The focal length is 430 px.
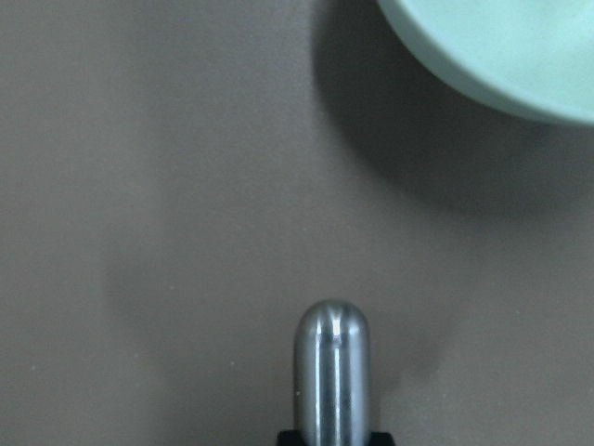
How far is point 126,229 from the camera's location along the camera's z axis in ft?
0.521

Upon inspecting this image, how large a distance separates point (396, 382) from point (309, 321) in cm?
5.2

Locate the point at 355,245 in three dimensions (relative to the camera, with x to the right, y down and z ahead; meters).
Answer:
(0.021, 0.009, 0.157)

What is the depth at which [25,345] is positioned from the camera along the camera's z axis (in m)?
0.162

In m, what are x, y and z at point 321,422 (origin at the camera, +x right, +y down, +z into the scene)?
(0.007, 0.057, 0.123)

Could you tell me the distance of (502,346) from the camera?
158mm

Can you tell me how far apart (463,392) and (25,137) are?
0.188 m

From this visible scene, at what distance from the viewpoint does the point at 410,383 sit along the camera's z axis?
0.522ft

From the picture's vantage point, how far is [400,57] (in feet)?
0.505

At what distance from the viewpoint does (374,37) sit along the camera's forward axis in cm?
15.4

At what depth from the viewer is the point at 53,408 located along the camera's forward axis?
0.163 m

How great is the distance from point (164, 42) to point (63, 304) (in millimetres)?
104

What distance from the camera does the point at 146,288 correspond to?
16.0 cm

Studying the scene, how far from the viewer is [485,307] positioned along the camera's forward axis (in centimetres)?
15.7

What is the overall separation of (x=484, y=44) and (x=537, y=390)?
12.7 cm

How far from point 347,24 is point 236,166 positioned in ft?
0.213

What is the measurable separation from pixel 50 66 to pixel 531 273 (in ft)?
0.628

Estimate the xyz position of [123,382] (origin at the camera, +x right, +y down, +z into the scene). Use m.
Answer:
(-0.066, 0.061, 0.162)
